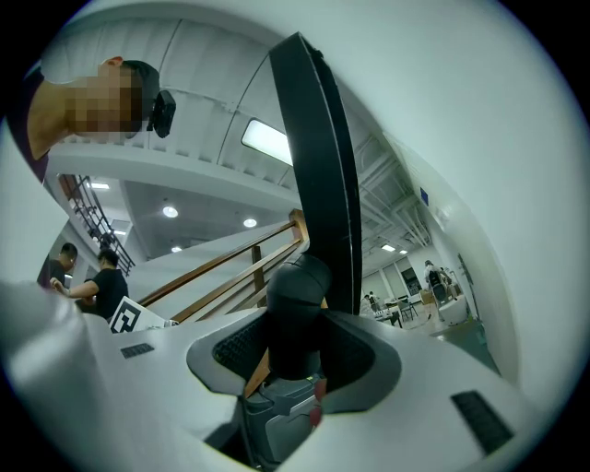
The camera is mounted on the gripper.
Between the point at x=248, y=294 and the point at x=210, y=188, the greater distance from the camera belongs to the point at x=248, y=294.
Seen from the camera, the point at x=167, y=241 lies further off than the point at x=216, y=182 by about 0.91 m.
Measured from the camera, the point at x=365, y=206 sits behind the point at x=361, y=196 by 0.27 m.
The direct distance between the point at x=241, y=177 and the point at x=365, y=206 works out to 1.75 m.
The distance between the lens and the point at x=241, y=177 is 1.30 m.
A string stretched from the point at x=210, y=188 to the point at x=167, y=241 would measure 1.87 m.
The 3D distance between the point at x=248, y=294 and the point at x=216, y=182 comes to 1.81 m.
